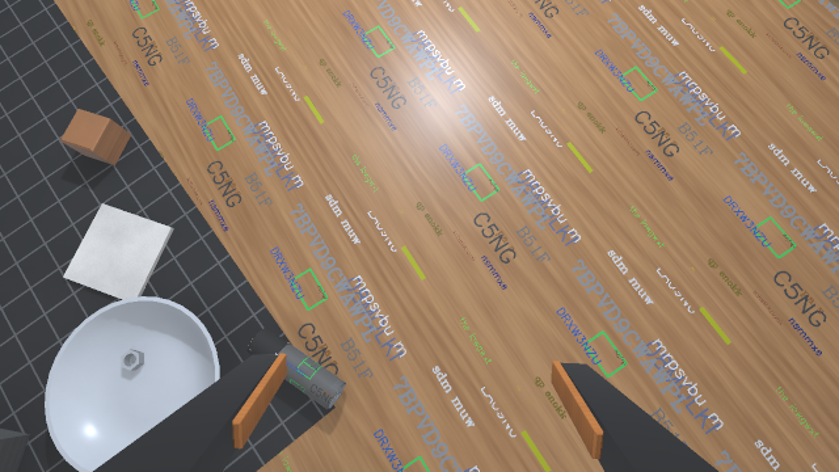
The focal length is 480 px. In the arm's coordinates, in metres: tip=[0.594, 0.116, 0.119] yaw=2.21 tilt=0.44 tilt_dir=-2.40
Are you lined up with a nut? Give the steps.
Nut: at (129, 355)
Going straight down, the gripper lands at: (433, 366)
Offset right in the picture: about -0.219 m
Offset up in the picture: about 0.000 m
Picture right, in the arm's axes = (cos(yaw), sin(yaw)) = (cos(2.21), sin(2.21)) = (-0.597, 0.803)
Picture up, in the arm's axes = (-sin(yaw), cos(yaw)) = (-0.803, -0.597)
Move = offset right * picture right + offset up * picture up = -0.219 * (-0.597, 0.803) + 0.000 * (-0.803, -0.597) = (0.131, -0.176) m
Target = tip + move = (0.594, 0.116) + (0.131, -0.176) = (0.725, -0.060) m
Length of the move = sqrt(0.131^2 + (-0.176)^2) = 0.219 m
Lined up (within 0.02 m)? 0.219 >= 0.02, so no
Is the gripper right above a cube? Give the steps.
Cube: at (96, 137)
Going straight down, the gripper lands at: (433, 366)
Offset right in the picture: about -0.262 m
Offset up in the picture: about 0.161 m
Picture right, in the arm's axes = (cos(yaw), sin(yaw)) = (cos(2.21), sin(2.21)) = (-0.597, 0.803)
Picture up, in the arm's axes = (-sin(yaw), cos(yaw)) = (-0.803, -0.597)
Move = offset right * picture right + offset up * picture up = -0.262 * (-0.597, 0.803) + 0.161 * (-0.803, -0.597) = (0.027, -0.307) m
Target = tip + move = (0.594, 0.116) + (0.027, -0.307) = (0.621, -0.191) m
Length of the move = sqrt(0.027^2 + (-0.307)^2) = 0.308 m
Lined up (within 0.02 m)? 0.308 >= 0.02, so no
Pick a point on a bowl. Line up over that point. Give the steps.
Bowl: at (117, 395)
Going straight down, the gripper lands at: (433, 366)
Offset right in the picture: about -0.225 m
Offset up in the picture: about -0.027 m
Picture right, in the arm's axes = (cos(yaw), sin(yaw)) = (cos(2.21), sin(2.21)) = (-0.597, 0.803)
Picture up, in the arm's axes = (-sin(yaw), cos(yaw)) = (-0.803, -0.597)
Move = offset right * picture right + offset up * picture up = -0.225 * (-0.597, 0.803) + (-0.027) * (-0.803, -0.597) = (0.156, -0.165) m
Target = tip + move = (0.594, 0.116) + (0.156, -0.165) = (0.750, -0.049) m
Length of the move = sqrt(0.156^2 + (-0.165)^2) = 0.227 m
Lined up to begin with (within 0.02 m)? 0.227 >= 0.02, so no
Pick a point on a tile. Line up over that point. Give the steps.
Tile: at (118, 253)
Going straight down, the gripper lands at: (433, 366)
Offset right in the picture: about -0.245 m
Offset up in the picture: about 0.076 m
Picture right, in the arm's axes = (cos(yaw), sin(yaw)) = (cos(2.21), sin(2.21)) = (-0.597, 0.803)
Picture up, in the arm's axes = (-sin(yaw), cos(yaw)) = (-0.803, -0.597)
Move = offset right * picture right + offset up * picture up = -0.245 * (-0.597, 0.803) + 0.076 * (-0.803, -0.597) = (0.085, -0.242) m
Target = tip + move = (0.594, 0.116) + (0.085, -0.242) = (0.679, -0.126) m
Length of the move = sqrt(0.085^2 + (-0.242)^2) = 0.256 m
Lined up to begin with (within 0.02 m)? 0.256 >= 0.02, so no
